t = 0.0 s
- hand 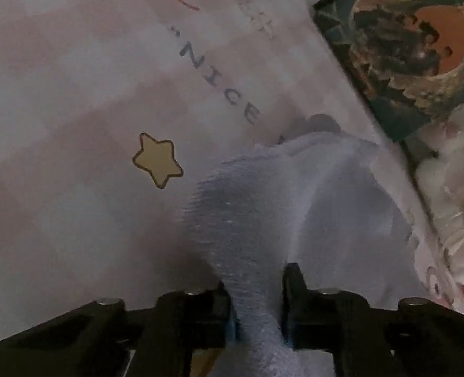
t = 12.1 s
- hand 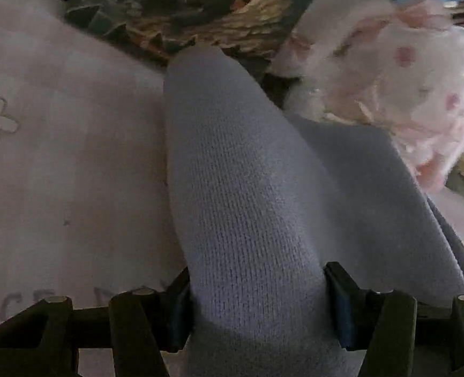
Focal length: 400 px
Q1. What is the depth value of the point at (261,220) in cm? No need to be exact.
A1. 13

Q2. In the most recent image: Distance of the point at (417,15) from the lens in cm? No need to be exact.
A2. 29

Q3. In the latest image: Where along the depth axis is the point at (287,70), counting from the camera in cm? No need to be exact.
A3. 33

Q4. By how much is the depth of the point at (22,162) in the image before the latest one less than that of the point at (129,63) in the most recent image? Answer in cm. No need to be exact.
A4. 17

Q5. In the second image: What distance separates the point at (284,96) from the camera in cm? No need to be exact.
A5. 35

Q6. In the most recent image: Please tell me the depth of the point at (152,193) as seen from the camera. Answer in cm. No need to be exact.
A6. 23

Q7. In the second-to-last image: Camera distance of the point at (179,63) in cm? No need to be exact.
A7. 20

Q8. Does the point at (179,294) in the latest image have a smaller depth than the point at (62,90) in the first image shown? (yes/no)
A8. Yes.

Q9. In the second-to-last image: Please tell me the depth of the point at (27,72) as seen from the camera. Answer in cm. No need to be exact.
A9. 13

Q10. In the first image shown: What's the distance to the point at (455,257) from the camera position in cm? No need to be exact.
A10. 39

